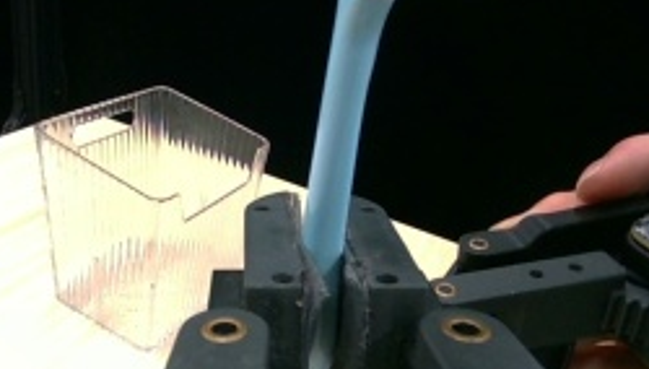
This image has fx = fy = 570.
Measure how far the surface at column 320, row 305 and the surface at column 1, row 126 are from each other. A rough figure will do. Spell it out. One thousand six hundred two millimetres
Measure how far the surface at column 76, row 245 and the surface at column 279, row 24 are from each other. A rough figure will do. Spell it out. Seven hundred seventy-seven millimetres
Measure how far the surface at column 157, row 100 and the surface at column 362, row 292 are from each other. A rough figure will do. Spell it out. Three hundred ten millimetres
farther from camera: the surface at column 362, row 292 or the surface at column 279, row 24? The surface at column 279, row 24
